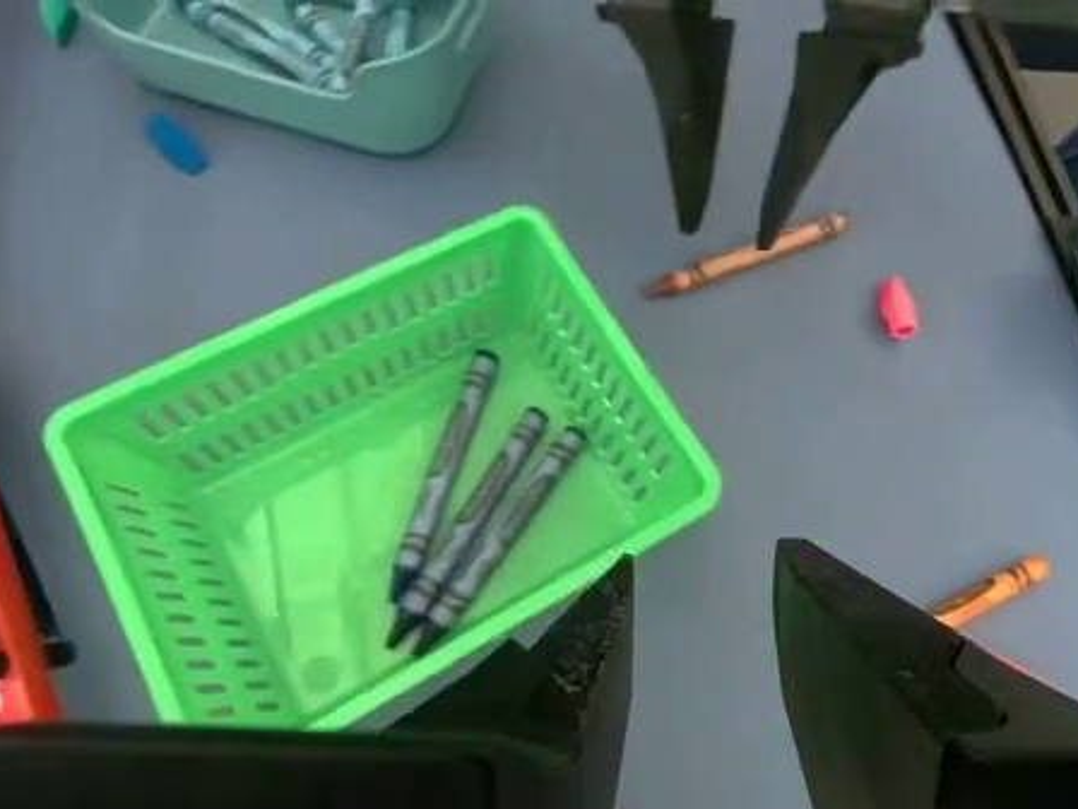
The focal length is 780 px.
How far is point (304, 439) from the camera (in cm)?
26.7
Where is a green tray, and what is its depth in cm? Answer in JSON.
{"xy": [239, 461], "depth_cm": 25.8}
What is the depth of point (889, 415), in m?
0.294
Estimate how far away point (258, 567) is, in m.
0.250
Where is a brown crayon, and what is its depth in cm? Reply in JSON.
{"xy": [812, 232], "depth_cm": 31.2}
